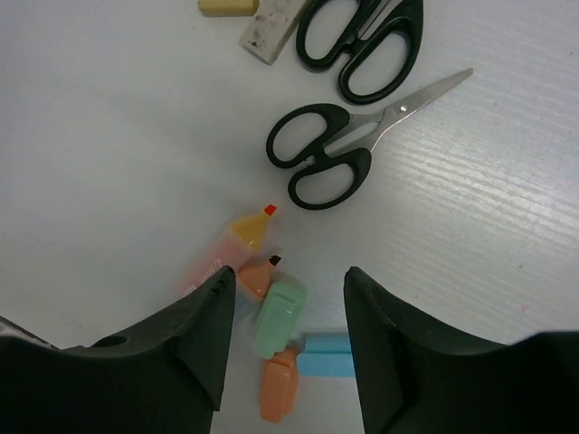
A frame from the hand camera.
[request] What's the range from the camera to the orange highlighter located at (240, 241)?
[reply] 21.1cm
[request] How far in front of the tool tip does the green highlighter located at (280, 311) sit along the tool axis, ignoring sideways offset?
[reply] 1.7cm
[request] Does reaching the orange highlighter located at (240, 241) mean moving the hand left or right?
[reply] left
[request] Gripper pointing at the green highlighter located at (280, 311) with under 4cm of offset from its axis? Write 1 for yes and 0 for no.
[reply] 0
[request] from the fingertips, is the orange cap located at (280, 372) under 5cm away
Write 1 for yes and 0 for no.
[reply] 0
